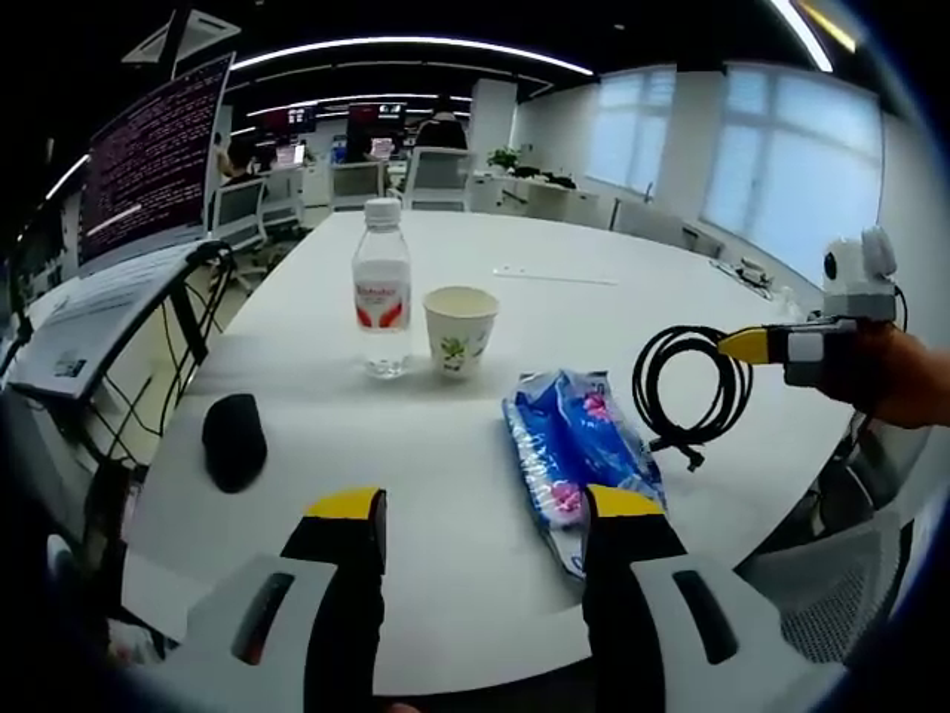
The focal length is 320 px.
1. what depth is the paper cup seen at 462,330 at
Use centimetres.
28.9
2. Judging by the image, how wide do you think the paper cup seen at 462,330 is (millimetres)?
61
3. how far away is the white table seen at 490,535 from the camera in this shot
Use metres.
0.198
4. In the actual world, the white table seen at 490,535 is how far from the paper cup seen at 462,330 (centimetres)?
17.8
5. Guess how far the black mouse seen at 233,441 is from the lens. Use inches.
7.7
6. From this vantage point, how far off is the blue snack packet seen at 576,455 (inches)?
9.1
